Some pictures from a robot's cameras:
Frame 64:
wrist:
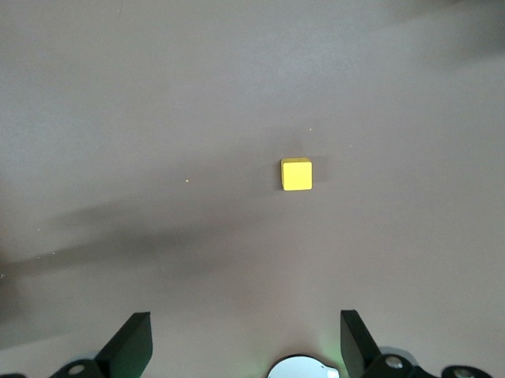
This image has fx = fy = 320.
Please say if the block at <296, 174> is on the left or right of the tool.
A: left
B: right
B

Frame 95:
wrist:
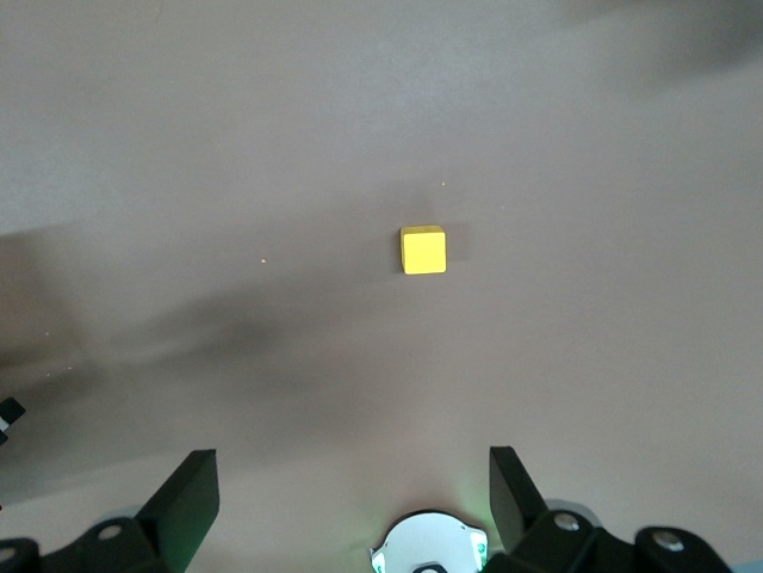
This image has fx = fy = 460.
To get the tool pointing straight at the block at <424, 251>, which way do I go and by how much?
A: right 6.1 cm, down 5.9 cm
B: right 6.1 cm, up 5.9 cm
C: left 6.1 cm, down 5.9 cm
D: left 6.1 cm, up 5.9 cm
B

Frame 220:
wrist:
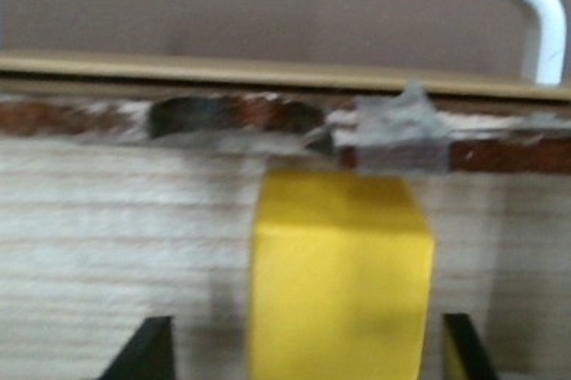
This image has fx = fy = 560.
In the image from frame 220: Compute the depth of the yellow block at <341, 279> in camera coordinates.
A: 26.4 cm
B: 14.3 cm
B

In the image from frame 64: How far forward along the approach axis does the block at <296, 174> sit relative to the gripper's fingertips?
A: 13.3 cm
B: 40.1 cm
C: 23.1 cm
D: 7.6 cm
B

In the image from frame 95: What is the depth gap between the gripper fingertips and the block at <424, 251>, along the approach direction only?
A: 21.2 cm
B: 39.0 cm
B

